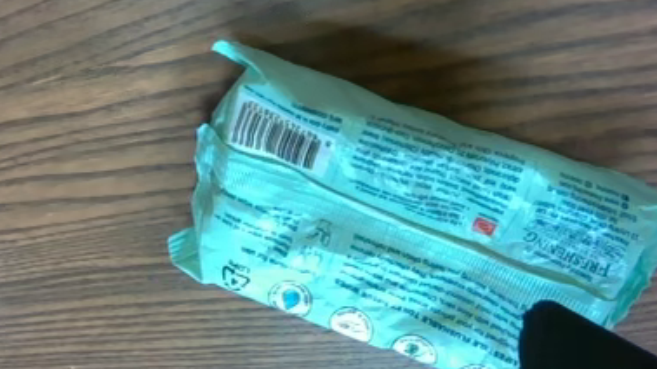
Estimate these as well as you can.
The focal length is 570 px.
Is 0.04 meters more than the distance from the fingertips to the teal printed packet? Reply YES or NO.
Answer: NO.
